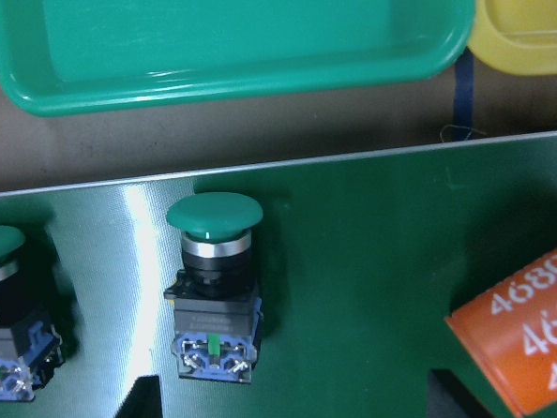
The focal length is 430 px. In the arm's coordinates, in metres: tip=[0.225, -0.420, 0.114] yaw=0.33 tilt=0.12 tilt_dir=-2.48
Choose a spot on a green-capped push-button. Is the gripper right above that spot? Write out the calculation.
Green-capped push-button: at (214, 217)
Going straight down, the gripper lands at: (296, 334)
Gap right in the picture: about -0.030 m
Gap up in the picture: about 0.061 m
Picture right, in the arm's axes = (cos(yaw), sin(yaw)) = (cos(0.33), sin(0.33)) = (0.946, 0.324)
Picture up, in the arm's axes = (-sin(yaw), cos(yaw)) = (-0.324, 0.946)
Move = gap right * picture right + gap up * picture up = -0.030 * (0.946, 0.324) + 0.061 * (-0.324, 0.946) = (-0.048, 0.048) m
Target = tip + move = (0.225, -0.420) + (-0.048, 0.048) = (0.177, -0.372) m
Length of the move = sqrt((-0.048)^2 + 0.048^2) = 0.068 m
Lined up (within 0.02 m)? 0.068 >= 0.02, so no
